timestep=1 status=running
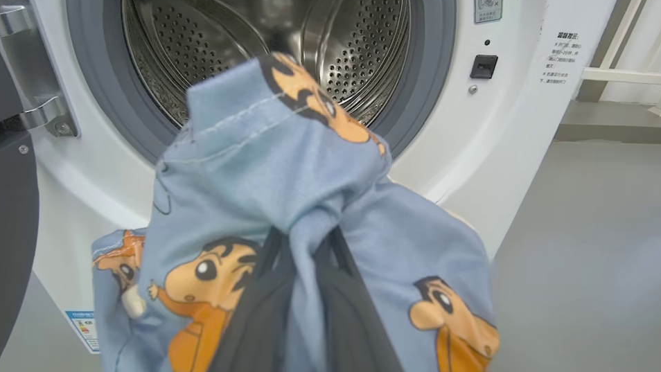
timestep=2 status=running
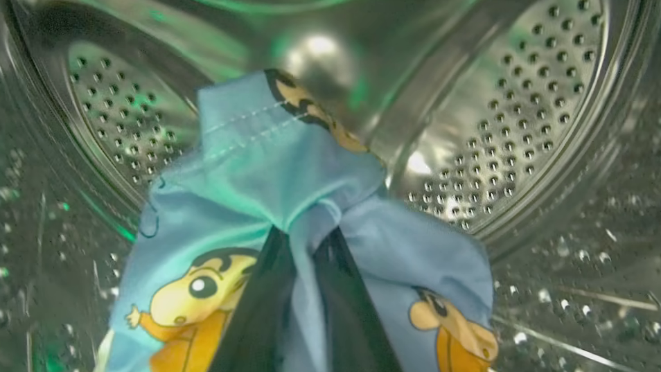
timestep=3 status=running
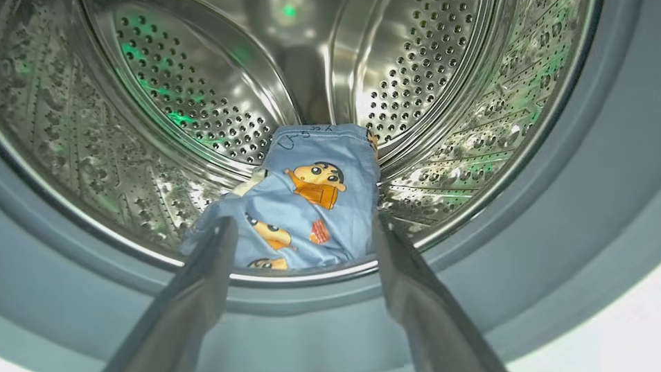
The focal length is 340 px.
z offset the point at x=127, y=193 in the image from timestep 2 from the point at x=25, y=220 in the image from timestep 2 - 2 inches
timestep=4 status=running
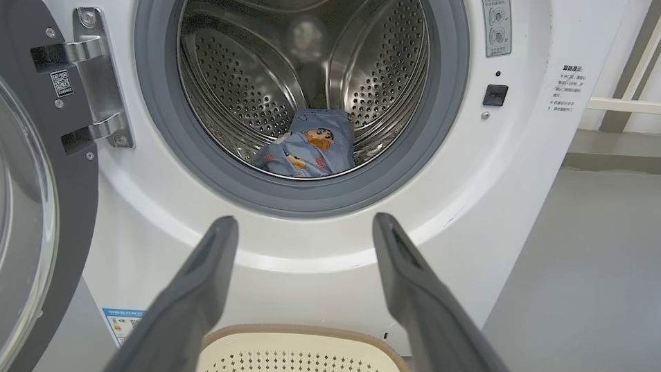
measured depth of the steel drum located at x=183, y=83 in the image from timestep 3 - 16 inches
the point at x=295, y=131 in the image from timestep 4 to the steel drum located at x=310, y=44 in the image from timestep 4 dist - 8 inches
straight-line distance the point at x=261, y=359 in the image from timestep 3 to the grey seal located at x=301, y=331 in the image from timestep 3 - 1 inch
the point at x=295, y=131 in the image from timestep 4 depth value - 21 inches
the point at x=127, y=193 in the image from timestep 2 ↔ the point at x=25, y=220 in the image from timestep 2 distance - 3 inches
